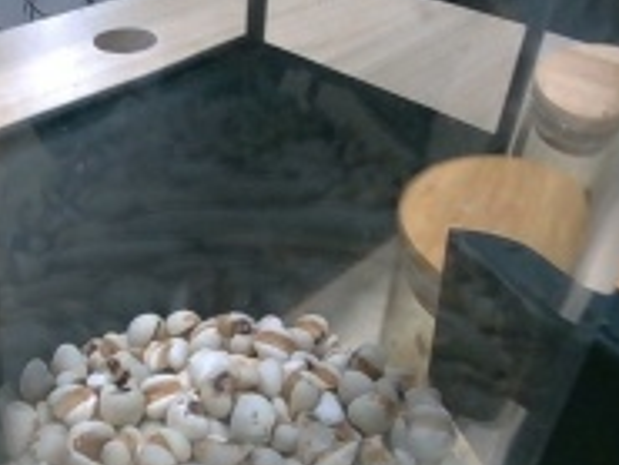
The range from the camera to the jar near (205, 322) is 5.8 cm.
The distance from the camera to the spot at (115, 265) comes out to 5.4 cm.
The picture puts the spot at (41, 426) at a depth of 6.0 cm.
